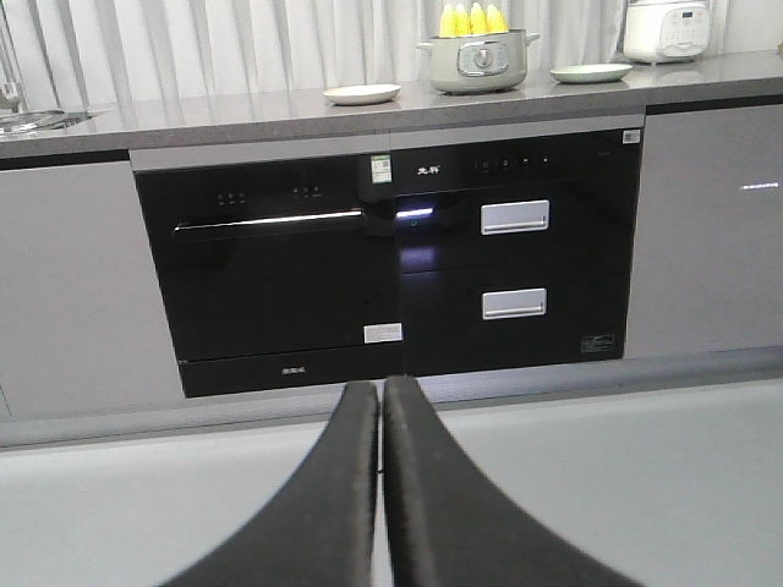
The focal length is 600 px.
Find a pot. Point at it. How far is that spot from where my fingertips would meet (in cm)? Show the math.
Where the fingertips would meet: at (377, 420), depth ~ 12.0 cm
Pot: at (471, 64), depth ~ 140.6 cm
Ahead = object depth - fingertip depth = 140.6 - 12.0 = 128.6 cm
Right of the fingertips ~ 22.3 cm
Down from the fingertips ~ -50.9 cm
Distance = sqrt(ahead**2 + right**2 + down**2) = sqrt(128.6**2 + 22.3**2 + (-50.9)**2) = 140.1 cm
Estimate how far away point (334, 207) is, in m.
1.425
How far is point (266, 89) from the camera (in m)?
1.916
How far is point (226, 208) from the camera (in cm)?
140.9
